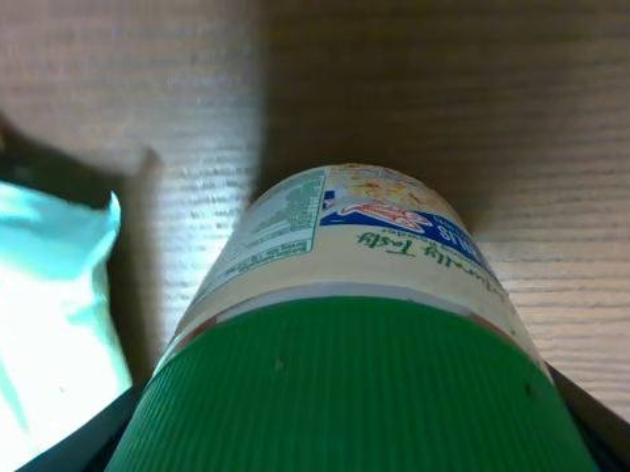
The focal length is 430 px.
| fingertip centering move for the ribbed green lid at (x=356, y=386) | 2 mm right, 35 mm up |
